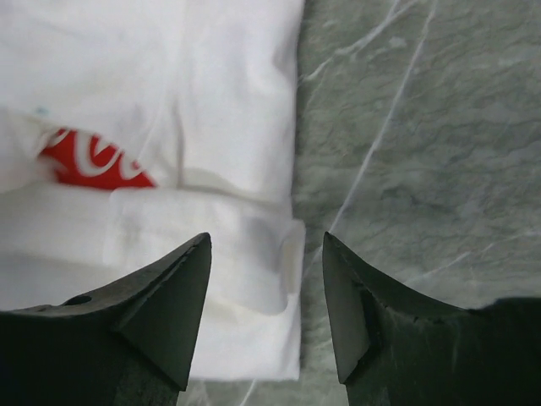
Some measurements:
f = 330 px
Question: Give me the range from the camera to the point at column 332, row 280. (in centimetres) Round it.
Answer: 12

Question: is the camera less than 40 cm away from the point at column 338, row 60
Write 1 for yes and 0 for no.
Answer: 1

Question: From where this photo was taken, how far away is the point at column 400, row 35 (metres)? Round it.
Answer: 0.18

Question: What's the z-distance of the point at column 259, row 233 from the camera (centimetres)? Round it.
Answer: 19

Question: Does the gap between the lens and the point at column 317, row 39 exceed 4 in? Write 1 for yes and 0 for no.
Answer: 1

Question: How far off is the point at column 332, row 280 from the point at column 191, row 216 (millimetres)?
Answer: 107

